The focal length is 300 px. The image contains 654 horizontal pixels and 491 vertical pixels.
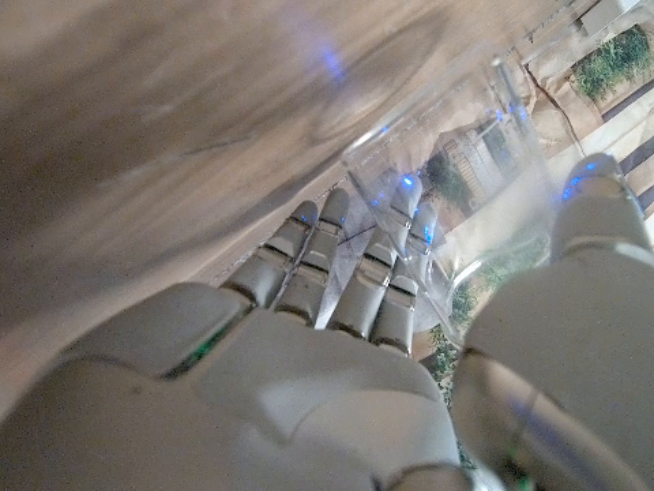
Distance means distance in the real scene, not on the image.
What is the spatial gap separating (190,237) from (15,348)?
0.059 meters

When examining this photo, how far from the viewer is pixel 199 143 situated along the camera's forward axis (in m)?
0.072

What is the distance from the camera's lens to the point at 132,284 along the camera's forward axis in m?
0.133

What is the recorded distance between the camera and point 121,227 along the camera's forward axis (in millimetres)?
83

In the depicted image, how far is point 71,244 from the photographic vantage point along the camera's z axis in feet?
0.248

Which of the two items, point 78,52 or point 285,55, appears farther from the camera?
point 285,55

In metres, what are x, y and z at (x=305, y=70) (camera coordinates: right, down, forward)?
(-0.004, -0.038, 0.073)

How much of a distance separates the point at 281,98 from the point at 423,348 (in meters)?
0.518

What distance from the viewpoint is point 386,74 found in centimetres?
11.0

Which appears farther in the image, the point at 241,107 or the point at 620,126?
the point at 620,126

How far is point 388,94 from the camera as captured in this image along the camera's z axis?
0.136 metres

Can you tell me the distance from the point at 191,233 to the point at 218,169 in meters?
0.044

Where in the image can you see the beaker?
(470, 162)

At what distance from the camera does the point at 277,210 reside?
19.5 cm

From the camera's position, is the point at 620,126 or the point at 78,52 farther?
the point at 620,126

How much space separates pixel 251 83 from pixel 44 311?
87 mm

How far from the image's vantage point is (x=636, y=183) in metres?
0.548

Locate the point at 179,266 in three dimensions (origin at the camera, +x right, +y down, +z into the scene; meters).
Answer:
(-0.070, 0.010, 0.156)
